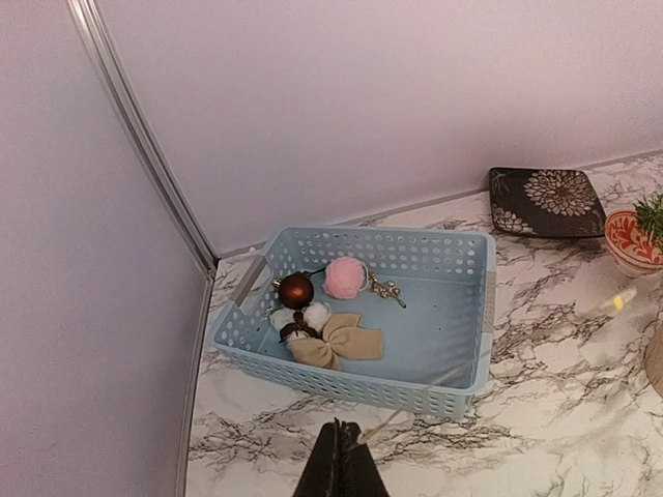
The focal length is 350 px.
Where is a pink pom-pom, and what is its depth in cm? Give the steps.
Location: (344, 276)
Edges: (345, 256), (345, 299)
Span in the image = 299 − 256 = 43 px
True span ≈ 5.7 cm
Depth = focal length × true span / span in the image = 350 × 5.7 / 43 = 46.4 cm
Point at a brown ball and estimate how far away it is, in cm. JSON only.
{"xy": [295, 290], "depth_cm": 45.9}
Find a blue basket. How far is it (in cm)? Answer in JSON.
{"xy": [383, 388], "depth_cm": 29.8}
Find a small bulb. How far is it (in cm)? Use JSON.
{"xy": [620, 300], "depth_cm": 35.4}
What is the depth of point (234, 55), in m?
0.439
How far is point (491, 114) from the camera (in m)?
0.532
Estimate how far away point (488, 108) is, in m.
0.525
